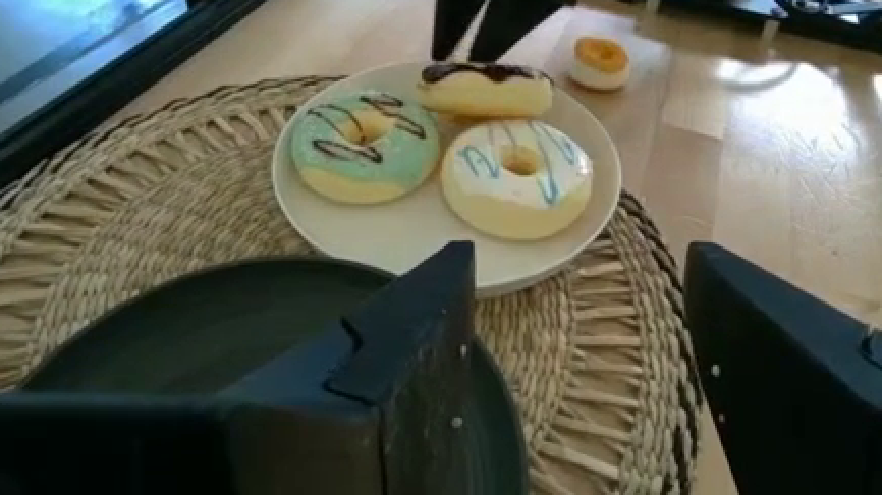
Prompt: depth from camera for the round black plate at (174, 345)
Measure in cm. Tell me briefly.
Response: Depth: 27.7 cm.

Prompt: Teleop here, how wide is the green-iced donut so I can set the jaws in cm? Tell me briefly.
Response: 8.0 cm

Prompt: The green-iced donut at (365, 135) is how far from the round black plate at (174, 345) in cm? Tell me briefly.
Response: They're about 15.6 cm apart.

